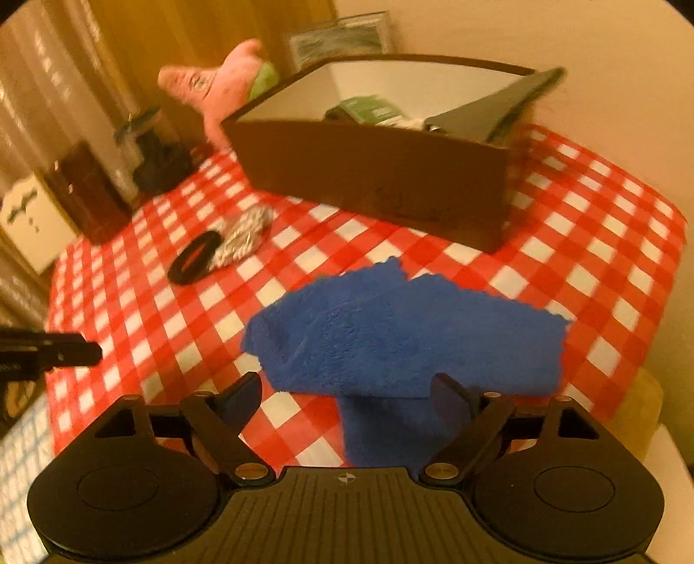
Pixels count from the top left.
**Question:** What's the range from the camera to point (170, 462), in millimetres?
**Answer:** 54

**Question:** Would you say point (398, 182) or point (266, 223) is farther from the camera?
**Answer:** point (266, 223)

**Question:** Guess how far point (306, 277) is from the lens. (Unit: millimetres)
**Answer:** 322

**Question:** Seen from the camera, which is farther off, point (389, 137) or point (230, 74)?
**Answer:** point (230, 74)

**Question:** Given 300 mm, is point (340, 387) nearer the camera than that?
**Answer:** Yes

